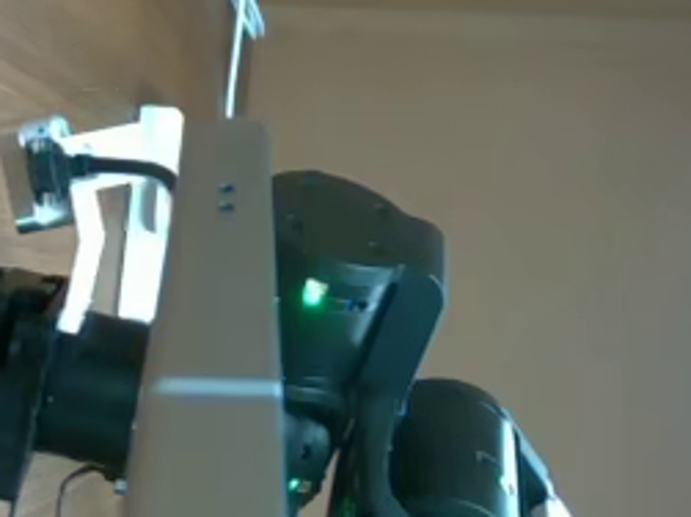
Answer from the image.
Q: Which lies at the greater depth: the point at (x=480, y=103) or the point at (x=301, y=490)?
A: the point at (x=480, y=103)
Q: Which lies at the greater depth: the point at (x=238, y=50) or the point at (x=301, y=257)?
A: the point at (x=238, y=50)
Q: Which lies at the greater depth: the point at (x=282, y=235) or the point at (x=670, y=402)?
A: the point at (x=670, y=402)
